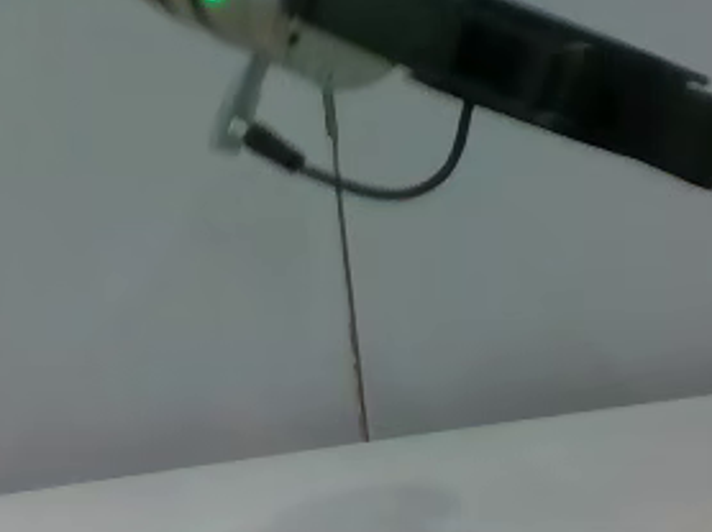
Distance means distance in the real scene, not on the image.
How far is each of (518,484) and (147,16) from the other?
12.07 inches

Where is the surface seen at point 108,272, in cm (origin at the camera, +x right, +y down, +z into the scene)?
(-13.5, 0.4, 84.3)

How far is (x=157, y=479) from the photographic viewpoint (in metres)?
0.826

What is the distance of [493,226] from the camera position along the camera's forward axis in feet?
2.818

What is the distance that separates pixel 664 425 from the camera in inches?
32.98

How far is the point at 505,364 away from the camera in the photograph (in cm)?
87.9

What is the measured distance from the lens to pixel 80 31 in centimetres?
80.8

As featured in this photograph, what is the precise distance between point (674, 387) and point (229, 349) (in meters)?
0.251

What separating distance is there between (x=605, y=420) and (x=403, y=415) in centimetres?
11.1

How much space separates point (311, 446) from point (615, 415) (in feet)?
0.549

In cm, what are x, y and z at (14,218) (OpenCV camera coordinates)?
(-18.5, -2.5, 83.0)

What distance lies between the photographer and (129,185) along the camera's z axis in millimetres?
832

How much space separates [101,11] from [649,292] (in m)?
0.340

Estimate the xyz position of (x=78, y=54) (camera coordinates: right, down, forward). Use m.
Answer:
(-0.147, -0.112, 0.811)

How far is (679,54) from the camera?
84.7 cm

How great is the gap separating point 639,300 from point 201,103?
0.268 meters

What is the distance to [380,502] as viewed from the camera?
77.2 centimetres

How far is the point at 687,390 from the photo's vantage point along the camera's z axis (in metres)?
0.894
